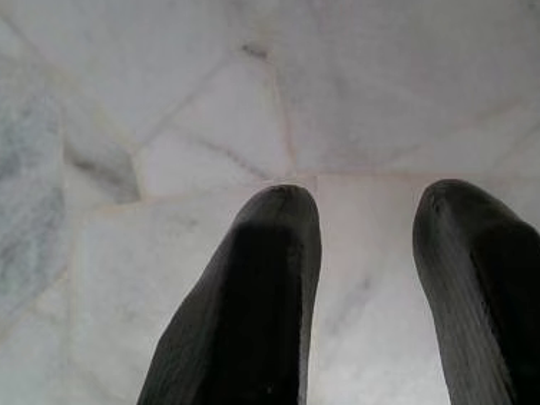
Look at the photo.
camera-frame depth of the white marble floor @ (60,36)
0.770 m
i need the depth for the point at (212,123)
0.710 m
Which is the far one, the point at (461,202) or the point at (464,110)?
the point at (464,110)
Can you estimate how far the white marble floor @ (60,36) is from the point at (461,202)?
0.780 m
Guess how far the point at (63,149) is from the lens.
0.764 m
